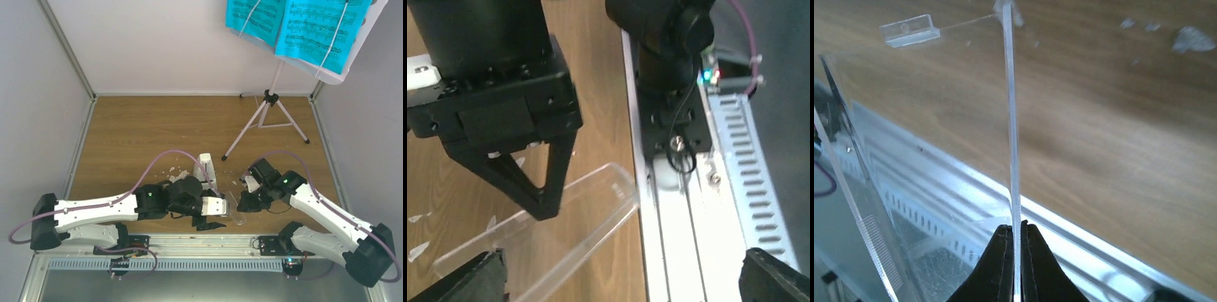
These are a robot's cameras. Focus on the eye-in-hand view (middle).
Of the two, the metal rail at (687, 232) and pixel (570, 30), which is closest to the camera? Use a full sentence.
Between the metal rail at (687, 232) and pixel (570, 30), the one more in the foreground is the metal rail at (687, 232).
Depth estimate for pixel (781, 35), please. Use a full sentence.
Pixel (781, 35) has a depth from the camera of 40.3 cm.
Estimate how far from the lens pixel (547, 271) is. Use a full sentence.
Measured from the camera, pixel (547, 271) is 20.0 cm away.
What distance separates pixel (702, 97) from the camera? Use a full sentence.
Pixel (702, 97) sits 36.6 cm from the camera.
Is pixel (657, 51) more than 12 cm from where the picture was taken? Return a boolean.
true
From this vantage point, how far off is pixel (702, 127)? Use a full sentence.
The depth of pixel (702, 127) is 33.8 cm.
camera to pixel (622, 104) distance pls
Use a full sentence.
The depth of pixel (622, 104) is 37.4 cm.
